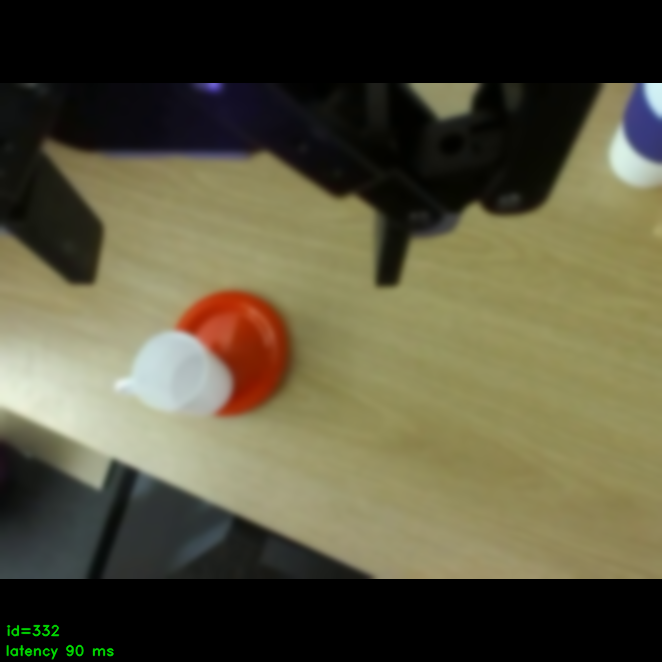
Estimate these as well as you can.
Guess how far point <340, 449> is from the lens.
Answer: 51.6cm
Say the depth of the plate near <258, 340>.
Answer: 54.3cm
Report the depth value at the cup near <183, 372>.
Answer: 47.2cm
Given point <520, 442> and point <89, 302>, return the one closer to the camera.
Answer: point <520, 442>
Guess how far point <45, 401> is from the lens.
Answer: 61.3cm
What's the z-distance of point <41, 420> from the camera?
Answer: 61.2cm
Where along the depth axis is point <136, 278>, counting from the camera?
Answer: 59.8cm
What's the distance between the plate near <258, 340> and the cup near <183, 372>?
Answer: 9.7cm
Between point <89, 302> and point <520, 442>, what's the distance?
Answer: 50.8cm
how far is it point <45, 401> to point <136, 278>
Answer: 18.9cm
